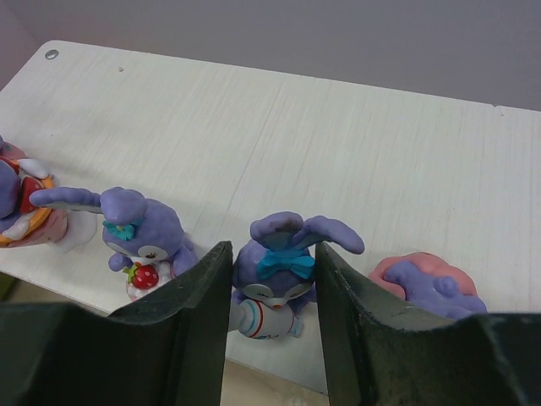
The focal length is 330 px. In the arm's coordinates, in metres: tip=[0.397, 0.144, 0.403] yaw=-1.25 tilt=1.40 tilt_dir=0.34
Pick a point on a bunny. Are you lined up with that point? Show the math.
Bunny: pixel (144, 232)
Where the gripper would land if lowered vertically: (283, 275)
Error right in the image ≈ -0.054 m
Error up in the image ≈ 0.004 m
Image right, in the arm's axes = (cos(yaw), sin(yaw)) = (cos(-1.25), sin(-1.25)) = (0.315, -0.949)
Image up, in the arm's axes = (-sin(yaw), cos(yaw)) = (0.949, 0.315)
Move = error right × image right + error up × image up = -0.054 × (0.315, -0.949) + 0.004 × (0.949, 0.315) = (-0.013, 0.053) m
Target = tip + move = (0.397, 0.144) + (-0.013, 0.053) = (0.384, 0.197) m
Distance to move = √((-0.013)² + 0.053²) = 0.055 m
Lined up (within 0.02 m)? 0.055 ≥ 0.02, so no
